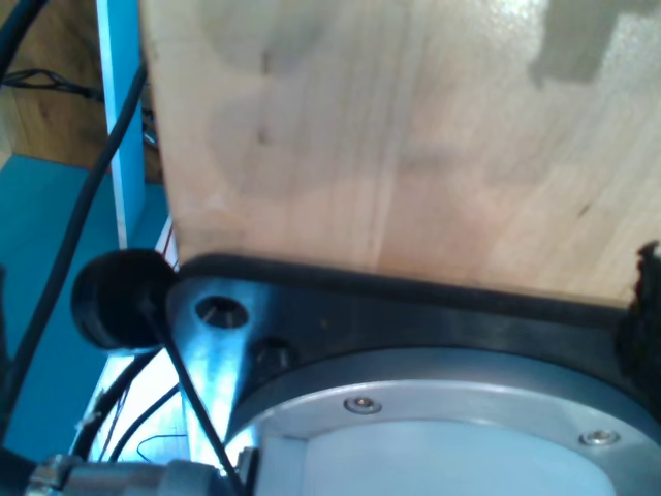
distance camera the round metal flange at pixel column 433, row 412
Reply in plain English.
It's 14.0 centimeters away.
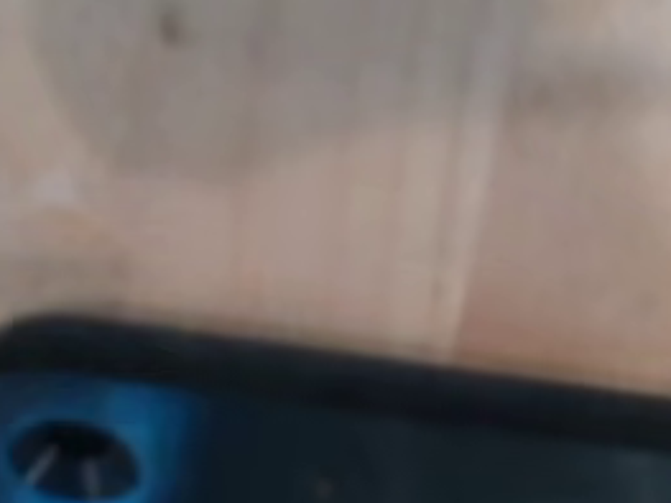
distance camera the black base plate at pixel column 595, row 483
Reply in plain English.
It's 12.9 centimeters away.
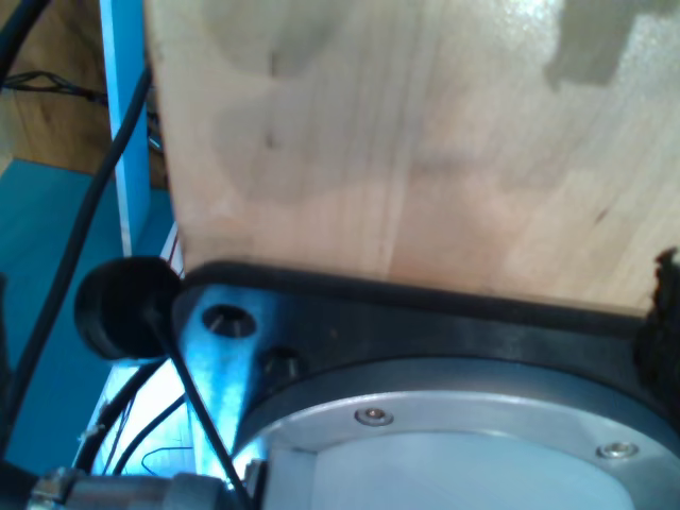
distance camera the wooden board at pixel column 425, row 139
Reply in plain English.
It's 10.2 centimeters away.
